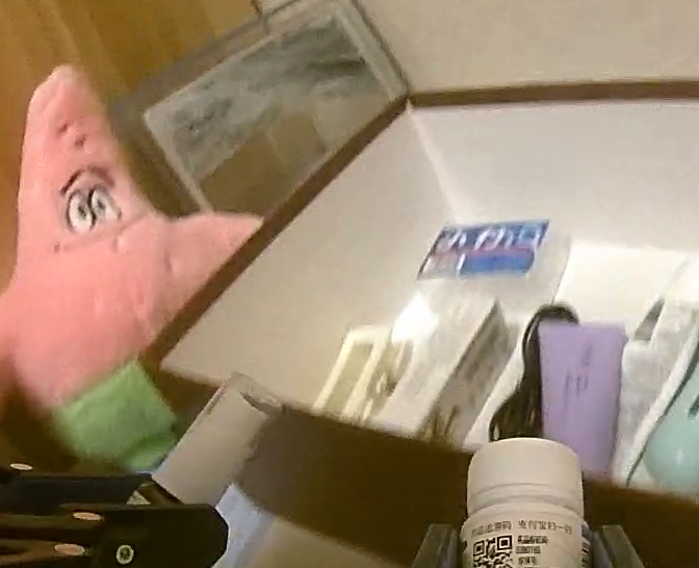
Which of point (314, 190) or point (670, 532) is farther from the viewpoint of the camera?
point (314, 190)

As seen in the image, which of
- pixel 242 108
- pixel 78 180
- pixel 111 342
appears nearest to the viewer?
pixel 111 342

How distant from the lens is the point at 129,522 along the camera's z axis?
0.558 ft

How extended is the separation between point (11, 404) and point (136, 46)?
0.961 feet

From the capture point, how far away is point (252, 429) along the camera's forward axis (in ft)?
0.739

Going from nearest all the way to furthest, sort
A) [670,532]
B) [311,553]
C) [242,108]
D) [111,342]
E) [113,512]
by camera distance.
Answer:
[113,512] → [670,532] → [311,553] → [111,342] → [242,108]

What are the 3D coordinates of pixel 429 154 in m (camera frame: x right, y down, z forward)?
(0.051, -0.085, 0.507)

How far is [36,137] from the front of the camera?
0.474 metres

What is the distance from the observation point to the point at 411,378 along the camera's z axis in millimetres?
412

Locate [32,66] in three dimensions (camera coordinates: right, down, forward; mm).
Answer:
(-232, -156, 511)

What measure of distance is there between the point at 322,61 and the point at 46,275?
0.287 m

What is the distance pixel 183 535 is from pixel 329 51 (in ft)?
1.641

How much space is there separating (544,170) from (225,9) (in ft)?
1.166

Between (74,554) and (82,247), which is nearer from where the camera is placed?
(74,554)

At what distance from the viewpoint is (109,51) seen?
0.564 metres

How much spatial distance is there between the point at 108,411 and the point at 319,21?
0.351 metres

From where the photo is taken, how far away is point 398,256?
1.637 feet

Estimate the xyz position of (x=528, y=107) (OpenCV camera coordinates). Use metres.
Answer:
(0.100, -0.102, 0.431)

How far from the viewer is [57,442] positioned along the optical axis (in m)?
0.454

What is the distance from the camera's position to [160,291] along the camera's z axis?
44.3 cm

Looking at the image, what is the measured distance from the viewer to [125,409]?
1.467 feet

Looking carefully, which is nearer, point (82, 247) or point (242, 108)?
point (82, 247)

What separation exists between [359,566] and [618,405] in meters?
0.149
